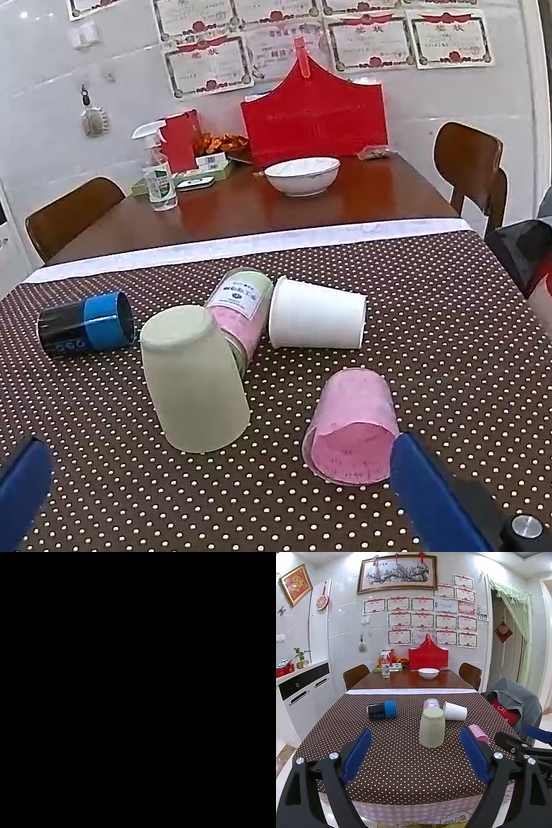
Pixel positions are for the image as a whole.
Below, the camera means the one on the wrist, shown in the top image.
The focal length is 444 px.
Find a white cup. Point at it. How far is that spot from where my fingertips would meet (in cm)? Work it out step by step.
Where the fingertips would meet: at (225, 436), depth: about 12.9 cm
White cup: at (314, 314), depth: about 41.2 cm
Forward = object depth - fingertip depth = 41.2 - 12.9 = 28.3 cm
Right of the fingertips: about 8.7 cm
Down from the fingertips: about -3.6 cm
Total distance = sqrt(forward^2 + right^2 + down^2) = sqrt(28.3^2 + 8.7^2 + (-3.6)^2) = 29.8 cm
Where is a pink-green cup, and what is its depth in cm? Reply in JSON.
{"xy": [243, 306], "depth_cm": 43.3}
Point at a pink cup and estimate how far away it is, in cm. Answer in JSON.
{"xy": [351, 437], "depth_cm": 27.9}
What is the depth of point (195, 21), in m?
1.24
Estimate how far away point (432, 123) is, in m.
1.26
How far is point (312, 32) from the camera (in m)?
1.19
